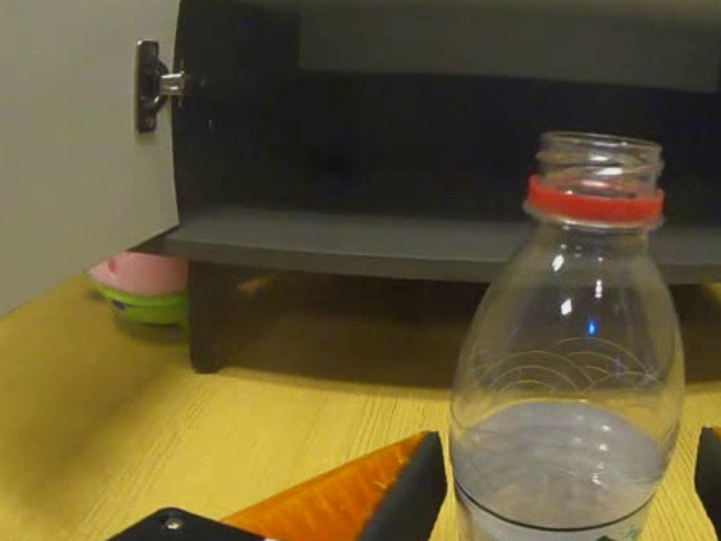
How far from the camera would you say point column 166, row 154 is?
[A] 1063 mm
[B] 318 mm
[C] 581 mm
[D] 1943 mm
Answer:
B
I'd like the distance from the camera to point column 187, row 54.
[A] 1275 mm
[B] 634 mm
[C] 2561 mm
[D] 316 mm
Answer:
D
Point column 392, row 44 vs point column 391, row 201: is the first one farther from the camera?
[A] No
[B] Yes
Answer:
B
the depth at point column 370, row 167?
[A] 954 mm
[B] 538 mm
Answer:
B
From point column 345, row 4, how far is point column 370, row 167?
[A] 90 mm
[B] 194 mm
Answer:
B
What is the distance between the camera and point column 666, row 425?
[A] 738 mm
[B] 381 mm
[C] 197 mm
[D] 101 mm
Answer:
D
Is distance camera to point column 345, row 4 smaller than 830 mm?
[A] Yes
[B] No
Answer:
A
